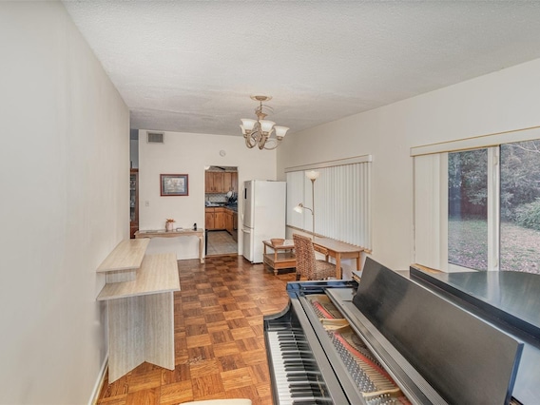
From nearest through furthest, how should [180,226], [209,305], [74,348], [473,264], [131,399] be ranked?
[74,348]
[131,399]
[473,264]
[209,305]
[180,226]

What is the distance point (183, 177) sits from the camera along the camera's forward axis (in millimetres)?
5585

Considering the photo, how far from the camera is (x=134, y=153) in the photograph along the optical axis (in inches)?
262

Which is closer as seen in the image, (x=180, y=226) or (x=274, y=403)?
(x=274, y=403)

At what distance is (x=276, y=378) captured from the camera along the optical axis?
4.17ft

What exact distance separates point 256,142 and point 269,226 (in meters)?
2.56

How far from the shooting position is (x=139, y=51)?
6.60ft

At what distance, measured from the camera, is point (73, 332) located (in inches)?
61.2

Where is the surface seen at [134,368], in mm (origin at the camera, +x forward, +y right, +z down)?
(2290, -1097, 1342)

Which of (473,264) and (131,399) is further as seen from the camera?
(473,264)

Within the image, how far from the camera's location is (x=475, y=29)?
1.74 metres

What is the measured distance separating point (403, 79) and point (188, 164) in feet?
13.7

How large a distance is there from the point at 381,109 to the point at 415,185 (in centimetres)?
103

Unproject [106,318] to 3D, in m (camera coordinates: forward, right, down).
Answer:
(2.40, -1.39, 0.99)

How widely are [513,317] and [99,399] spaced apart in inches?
97.7

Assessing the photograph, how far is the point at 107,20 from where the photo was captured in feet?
5.31

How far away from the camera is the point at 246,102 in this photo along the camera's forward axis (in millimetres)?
3316

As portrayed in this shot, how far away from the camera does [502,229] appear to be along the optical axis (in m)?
2.44

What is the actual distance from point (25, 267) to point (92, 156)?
1.13 metres

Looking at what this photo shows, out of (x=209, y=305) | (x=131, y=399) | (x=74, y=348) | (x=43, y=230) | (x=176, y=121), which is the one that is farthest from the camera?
(x=176, y=121)

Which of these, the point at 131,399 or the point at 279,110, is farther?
the point at 279,110

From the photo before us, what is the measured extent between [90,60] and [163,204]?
382 cm

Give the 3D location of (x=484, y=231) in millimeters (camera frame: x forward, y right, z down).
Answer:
(2546, 1887, 255)
